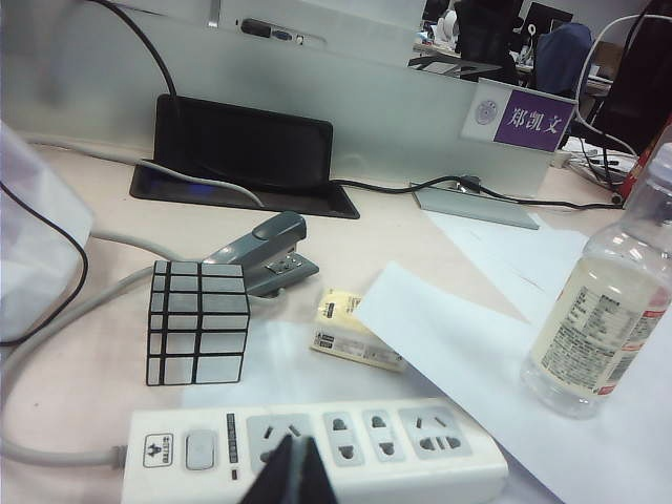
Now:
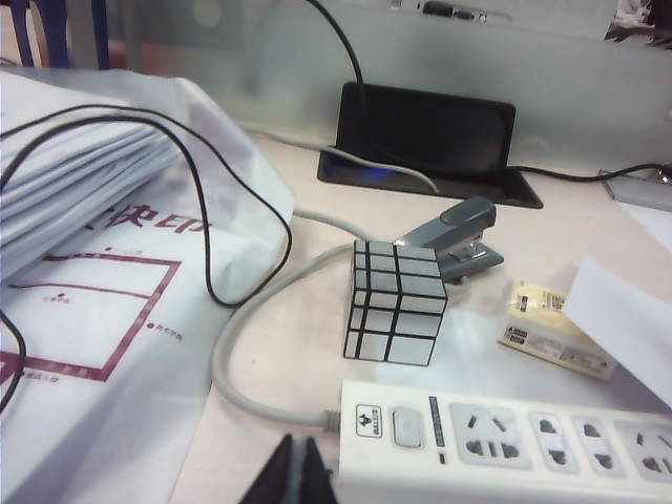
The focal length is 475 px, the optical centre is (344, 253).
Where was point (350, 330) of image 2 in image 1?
[150, 356]
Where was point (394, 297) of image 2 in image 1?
[194, 318]
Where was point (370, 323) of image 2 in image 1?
[171, 347]
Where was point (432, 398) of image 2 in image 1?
[229, 415]
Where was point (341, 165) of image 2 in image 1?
[161, 180]
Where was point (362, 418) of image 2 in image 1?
[151, 448]
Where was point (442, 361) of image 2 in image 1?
[255, 375]
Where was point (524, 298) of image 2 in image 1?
[331, 305]
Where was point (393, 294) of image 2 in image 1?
[193, 315]
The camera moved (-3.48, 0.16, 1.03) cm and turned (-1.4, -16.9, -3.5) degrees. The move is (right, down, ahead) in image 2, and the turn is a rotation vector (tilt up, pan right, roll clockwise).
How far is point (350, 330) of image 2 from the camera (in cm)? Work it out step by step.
In image 1: (150, 356)
Lens distortion: small
With the camera's turn undone = (150, 356) rotated by (1.4, 16.9, 3.5) degrees = (295, 330)
Parallax in x = 295 − 350 = -55 px
Pixels from centre = 295 − 344 = -49 px
Depth = (focal length × move right − pixels from centre × move ahead) / parallax = (475 × (-3.48) − (-49) × 1.03) / (-55) = (-1653 − (-50.47)) / (-55) = -1602.53 / (-55) = 29.1 cm
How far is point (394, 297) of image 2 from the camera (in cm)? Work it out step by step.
In image 1: (194, 318)
Lens distortion: small
With the camera's turn undone = (194, 318) rotated by (1.4, 16.9, 3.5) degrees = (336, 299)
Parallax in x = 336 − 394 = -58 px
Pixels from centre = 336 − 344 = -8 px
Depth = (focal length × move right − pixels from centre × move ahead) / parallax = (475 × (-3.48) − (-8) × 1.03) / (-58) = (-1653 − (-8.24)) / (-58) = -1644.76 / (-58) = 28.4 cm
